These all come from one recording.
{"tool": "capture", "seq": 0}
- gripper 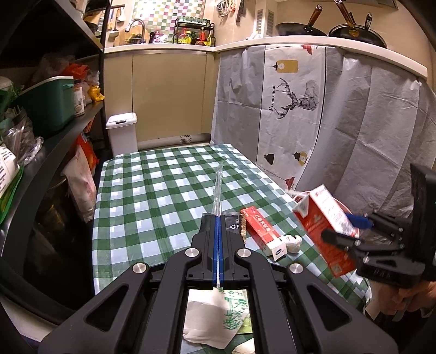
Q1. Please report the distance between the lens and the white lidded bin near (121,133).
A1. Somewhere near 0.84m.

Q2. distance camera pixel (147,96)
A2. Pixel (147,96) sits about 1.01m away.

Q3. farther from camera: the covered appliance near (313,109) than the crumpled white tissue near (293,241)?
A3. Yes

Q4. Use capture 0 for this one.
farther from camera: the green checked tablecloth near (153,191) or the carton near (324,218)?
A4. The green checked tablecloth sits farther back.

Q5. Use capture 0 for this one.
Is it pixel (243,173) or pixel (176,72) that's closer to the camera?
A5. Pixel (243,173) is in front.

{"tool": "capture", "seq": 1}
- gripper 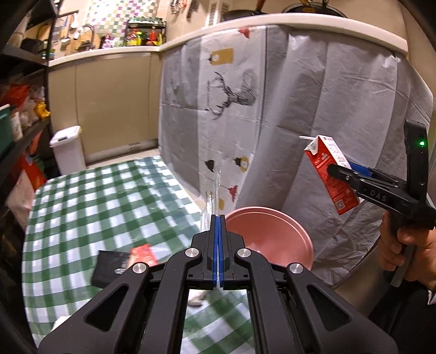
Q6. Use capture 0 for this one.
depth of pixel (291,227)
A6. Close to 0.33m.

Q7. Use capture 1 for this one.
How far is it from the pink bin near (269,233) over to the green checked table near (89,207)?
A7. 0.51m

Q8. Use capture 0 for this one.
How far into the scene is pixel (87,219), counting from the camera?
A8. 0.50m.

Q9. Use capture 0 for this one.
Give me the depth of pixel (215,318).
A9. The depth is 0.14m.

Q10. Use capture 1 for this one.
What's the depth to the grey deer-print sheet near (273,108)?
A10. It's about 0.41m away.

